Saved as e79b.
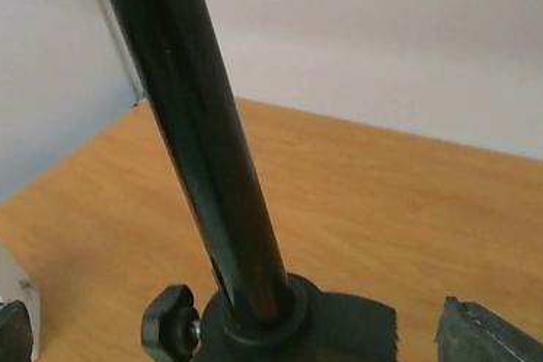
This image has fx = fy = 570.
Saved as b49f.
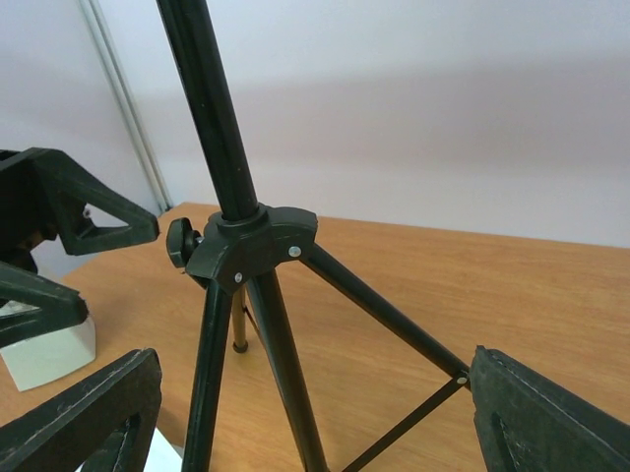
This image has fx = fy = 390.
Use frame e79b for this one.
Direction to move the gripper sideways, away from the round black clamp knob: right.
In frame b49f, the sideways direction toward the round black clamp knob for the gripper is left.
